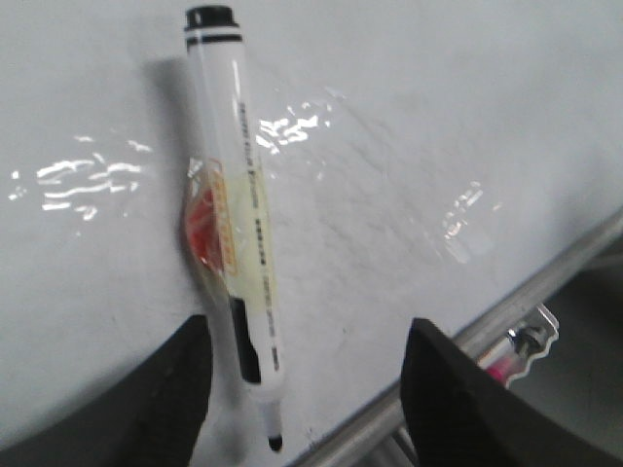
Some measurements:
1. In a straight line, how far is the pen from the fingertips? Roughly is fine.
49 millimetres.
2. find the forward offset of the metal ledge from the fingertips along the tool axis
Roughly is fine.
186 millimetres.
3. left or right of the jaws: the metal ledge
Right.
